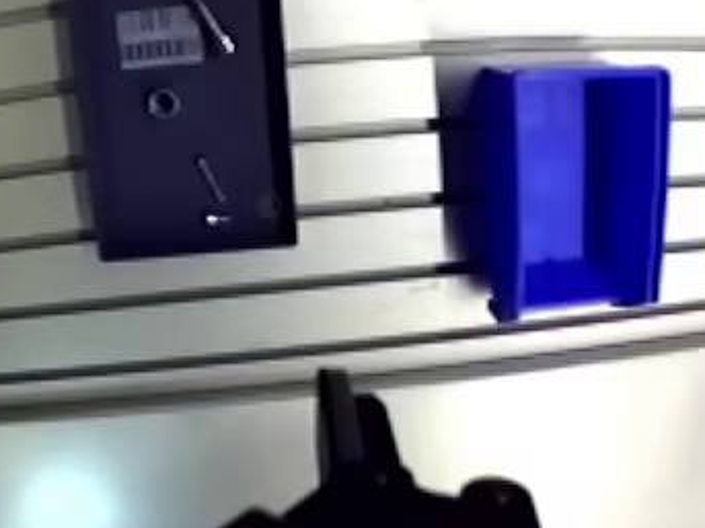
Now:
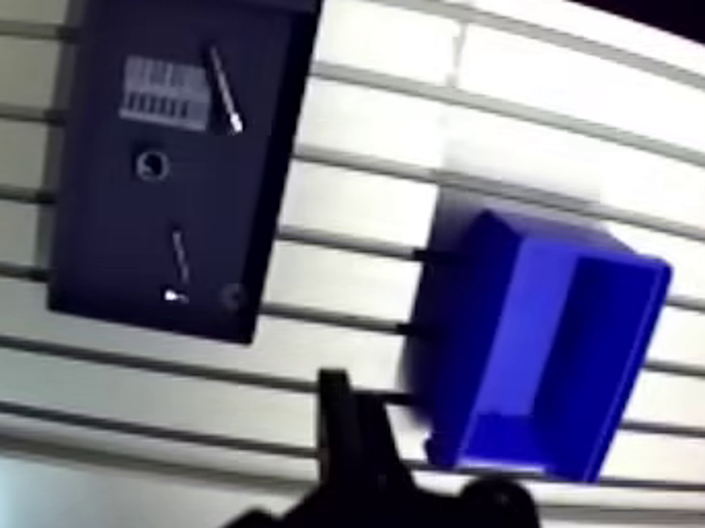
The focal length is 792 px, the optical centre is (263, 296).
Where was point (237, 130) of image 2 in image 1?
[230, 52]
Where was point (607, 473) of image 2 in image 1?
[668, 298]
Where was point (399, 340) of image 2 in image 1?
[437, 210]
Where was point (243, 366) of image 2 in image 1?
[296, 272]
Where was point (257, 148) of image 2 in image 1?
[254, 64]
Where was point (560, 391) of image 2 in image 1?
[603, 224]
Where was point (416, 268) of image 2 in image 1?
[433, 138]
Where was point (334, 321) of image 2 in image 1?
[369, 208]
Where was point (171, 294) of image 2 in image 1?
[212, 218]
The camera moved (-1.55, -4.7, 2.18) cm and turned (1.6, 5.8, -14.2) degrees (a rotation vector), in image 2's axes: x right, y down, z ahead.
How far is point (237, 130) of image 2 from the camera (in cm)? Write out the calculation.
In image 1: (230, 52)
Lens distortion: too large to triangulate
Estimated depth ≈ 43.0 cm
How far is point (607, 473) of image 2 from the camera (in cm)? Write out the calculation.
In image 1: (668, 298)
Lens distortion: too large to triangulate
Estimated depth ≈ 54.6 cm
